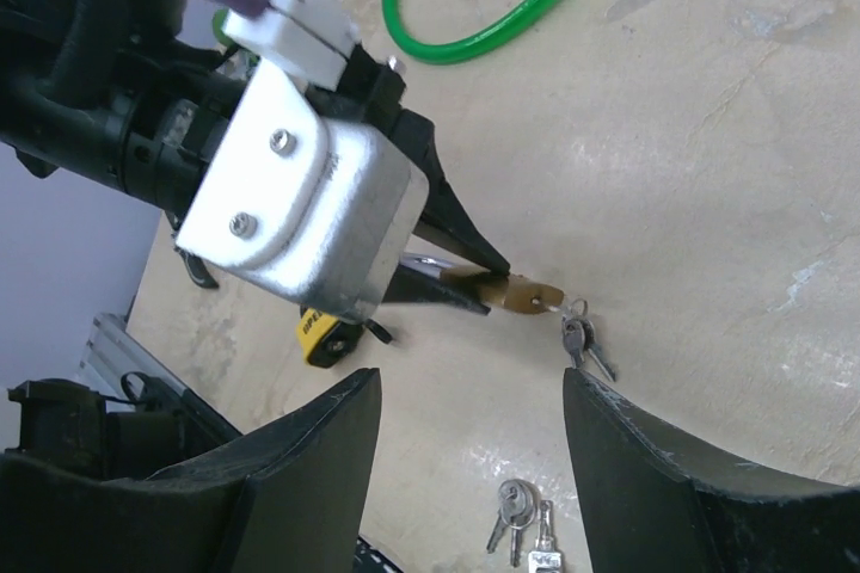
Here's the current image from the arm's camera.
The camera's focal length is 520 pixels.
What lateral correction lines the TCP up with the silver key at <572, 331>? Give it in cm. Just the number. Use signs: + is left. -5.5
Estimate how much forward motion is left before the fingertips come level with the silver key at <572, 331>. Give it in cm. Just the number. 9.8
